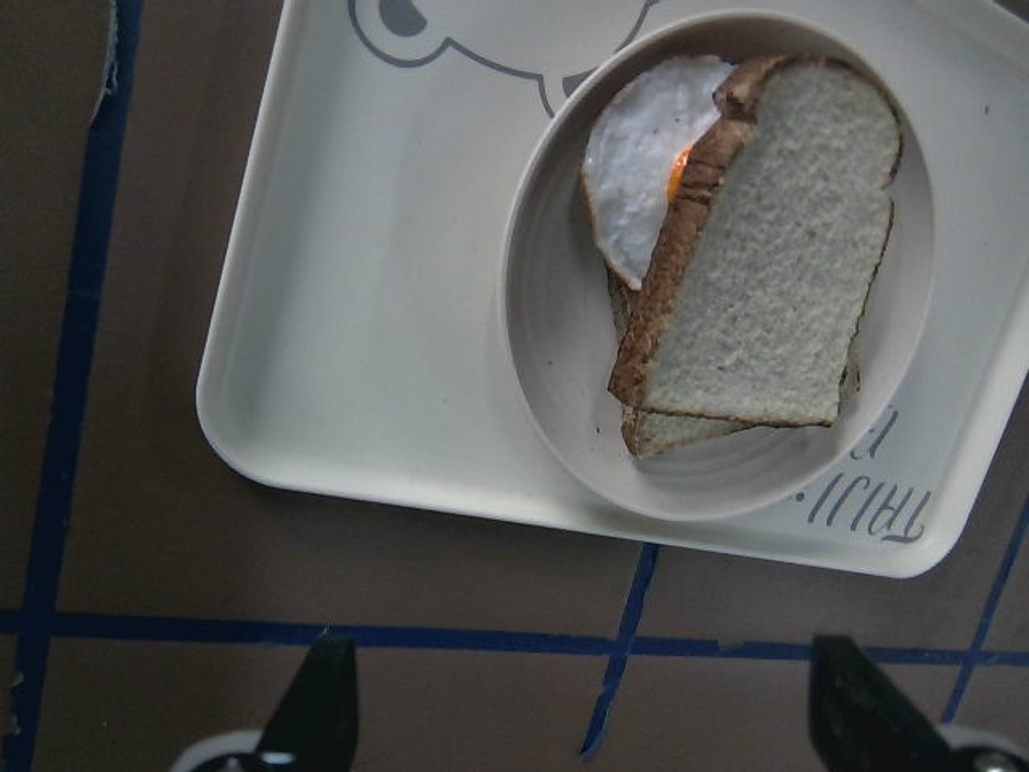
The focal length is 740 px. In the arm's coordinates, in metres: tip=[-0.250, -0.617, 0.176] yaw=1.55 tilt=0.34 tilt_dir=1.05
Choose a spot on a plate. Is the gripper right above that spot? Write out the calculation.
Plate: at (555, 306)
Going straight down, the gripper lands at: (438, 437)
Gap right in the picture ≈ 0.046 m
Gap up in the picture ≈ 0.053 m
Picture right, in the arm's axes = (cos(yaw), sin(yaw)) = (cos(1.55), sin(1.55)) = (0.021, 1.000)
Picture up, in the arm's axes = (-sin(yaw), cos(yaw)) = (-1.000, 0.021)
Move = gap right · picture right + gap up · picture up = 0.046 · (0.021, 1.000) + 0.053 · (-1.000, 0.021) = (-0.052, 0.047) m
Target = tip + move = (-0.250, -0.617) + (-0.052, 0.047) = (-0.302, -0.570) m
Length of the move = √((-0.052)² + 0.047²) = 0.070 m
Lined up (within 0.02 m)? 0.070 ≥ 0.02, so no
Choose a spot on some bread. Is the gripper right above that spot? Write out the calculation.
Bread: at (774, 237)
Going straight down, the gripper lands at: (438, 437)
Gap right in the picture ≈ 0.110 m
Gap up in the picture ≈ 0.080 m
Picture right, in the arm's axes = (cos(yaw), sin(yaw)) = (cos(1.55), sin(1.55)) = (0.021, 1.000)
Picture up, in the arm's axes = (-sin(yaw), cos(yaw)) = (-1.000, 0.021)
Move = gap right · picture right + gap up · picture up = 0.110 · (0.021, 1.000) + 0.080 · (-1.000, 0.021) = (-0.078, 0.112) m
Target = tip + move = (-0.250, -0.617) + (-0.078, 0.112) = (-0.328, -0.505) m
Length of the move = √((-0.078)² + 0.112²) = 0.136 m
Lined up (within 0.02 m)? 0.136 ≥ 0.02, so no
